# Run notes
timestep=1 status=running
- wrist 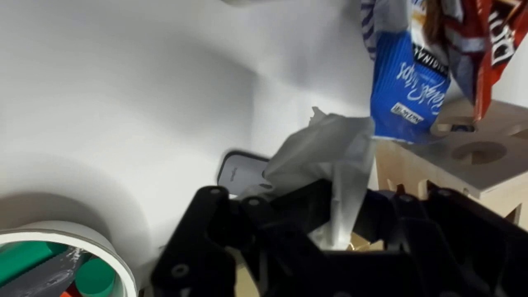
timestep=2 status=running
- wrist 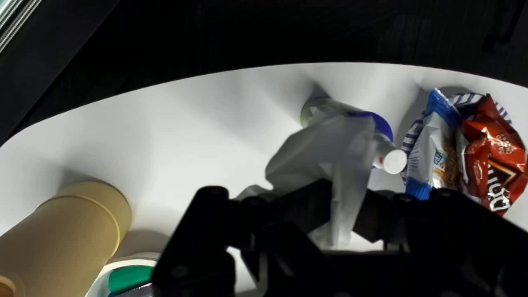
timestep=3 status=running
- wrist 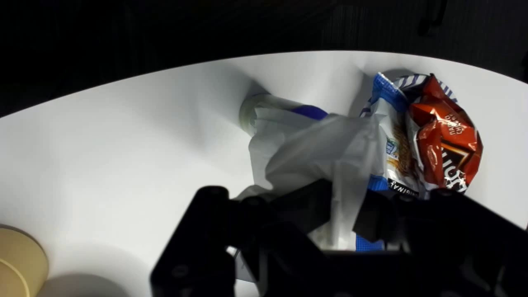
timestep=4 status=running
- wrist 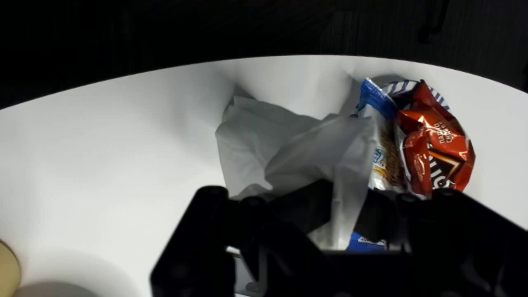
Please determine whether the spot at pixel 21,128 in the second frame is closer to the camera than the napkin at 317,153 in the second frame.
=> No.
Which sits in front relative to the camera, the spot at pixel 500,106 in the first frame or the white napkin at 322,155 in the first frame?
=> The white napkin at 322,155 in the first frame.
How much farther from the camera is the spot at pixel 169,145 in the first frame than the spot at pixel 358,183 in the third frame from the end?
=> 15.3 cm.
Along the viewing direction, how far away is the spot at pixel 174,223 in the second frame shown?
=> Roughly 40.4 cm.
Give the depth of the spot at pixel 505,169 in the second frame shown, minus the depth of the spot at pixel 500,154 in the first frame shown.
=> 6.7 cm.
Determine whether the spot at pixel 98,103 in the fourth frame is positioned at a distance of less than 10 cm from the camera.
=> No.
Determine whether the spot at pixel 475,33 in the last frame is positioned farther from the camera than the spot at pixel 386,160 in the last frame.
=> Yes.
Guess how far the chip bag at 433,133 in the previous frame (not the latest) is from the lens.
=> Roughly 27.9 cm.
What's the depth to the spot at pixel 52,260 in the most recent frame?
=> Roughly 31.7 cm.
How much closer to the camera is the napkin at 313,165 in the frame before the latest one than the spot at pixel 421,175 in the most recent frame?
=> 12.3 cm.
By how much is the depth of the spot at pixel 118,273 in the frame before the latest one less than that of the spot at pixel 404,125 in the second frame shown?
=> 6.0 cm.
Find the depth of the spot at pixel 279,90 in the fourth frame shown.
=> Roughly 33.8 cm.
